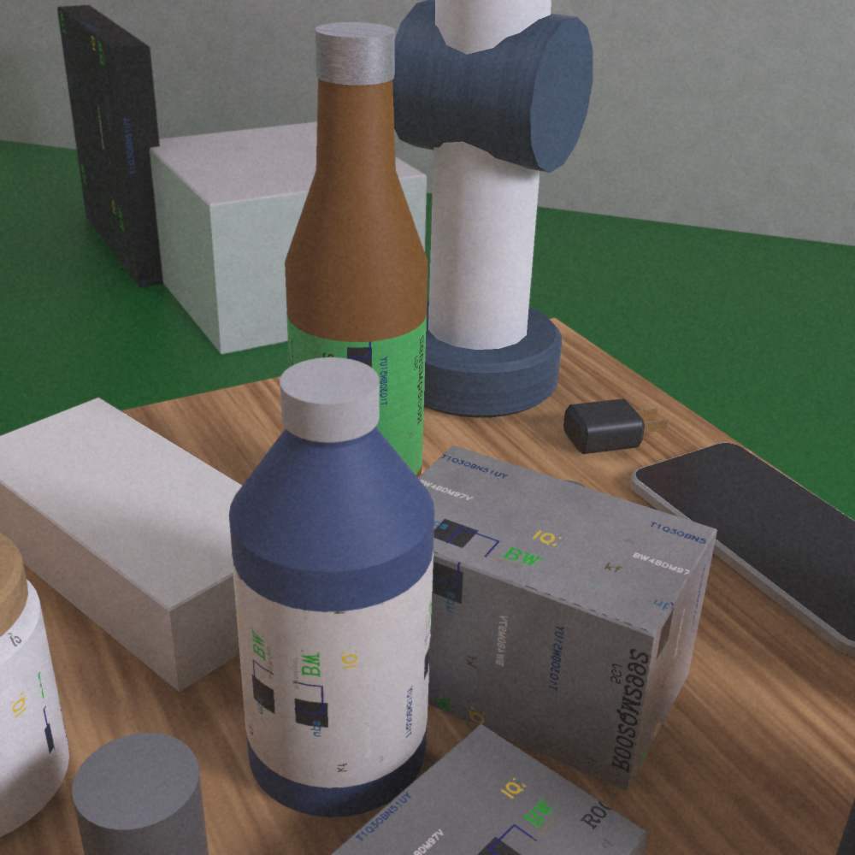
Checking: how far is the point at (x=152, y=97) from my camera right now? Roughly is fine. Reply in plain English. 247 cm, roughly.
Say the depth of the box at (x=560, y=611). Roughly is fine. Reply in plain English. Close to 37 cm.
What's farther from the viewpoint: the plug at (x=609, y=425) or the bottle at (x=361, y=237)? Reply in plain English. The plug is deeper.
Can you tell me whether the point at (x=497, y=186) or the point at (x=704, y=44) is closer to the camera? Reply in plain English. The point at (x=497, y=186).
